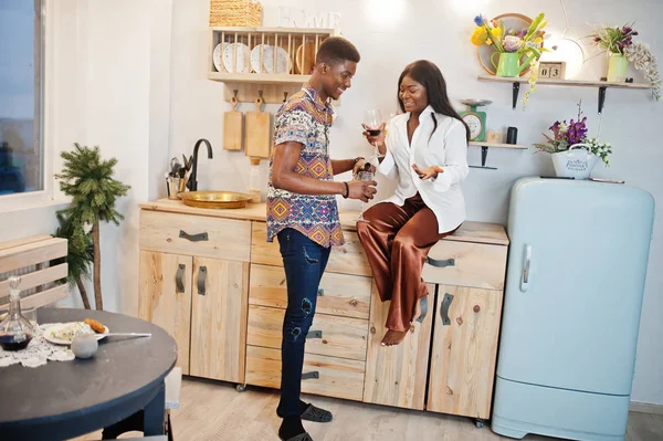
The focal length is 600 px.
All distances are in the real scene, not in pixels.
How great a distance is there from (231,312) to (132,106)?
128 cm

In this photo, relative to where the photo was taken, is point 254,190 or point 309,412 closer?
point 309,412

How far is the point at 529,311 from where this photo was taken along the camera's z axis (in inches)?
109

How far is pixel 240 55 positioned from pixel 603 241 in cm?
203

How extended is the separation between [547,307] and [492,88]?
3.90 ft

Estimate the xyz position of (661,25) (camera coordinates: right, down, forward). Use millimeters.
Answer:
(1648, -972, 3021)

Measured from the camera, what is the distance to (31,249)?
280cm

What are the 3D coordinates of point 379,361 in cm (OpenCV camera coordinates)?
(23, 69, 295)

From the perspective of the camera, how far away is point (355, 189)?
238cm

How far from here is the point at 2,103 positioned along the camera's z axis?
9.75ft

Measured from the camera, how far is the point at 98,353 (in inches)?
63.8

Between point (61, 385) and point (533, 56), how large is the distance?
254 cm

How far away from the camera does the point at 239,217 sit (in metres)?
3.01

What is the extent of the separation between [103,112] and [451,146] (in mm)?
1954

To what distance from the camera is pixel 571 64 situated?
3.11 meters

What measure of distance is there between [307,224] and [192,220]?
87cm

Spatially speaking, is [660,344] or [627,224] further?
[660,344]

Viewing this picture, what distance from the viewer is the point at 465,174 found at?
2766mm

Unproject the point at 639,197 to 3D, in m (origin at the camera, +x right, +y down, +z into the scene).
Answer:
(1.35, -0.10, 2.66)

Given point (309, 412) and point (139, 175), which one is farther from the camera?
point (139, 175)

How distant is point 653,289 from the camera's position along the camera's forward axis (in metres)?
3.16
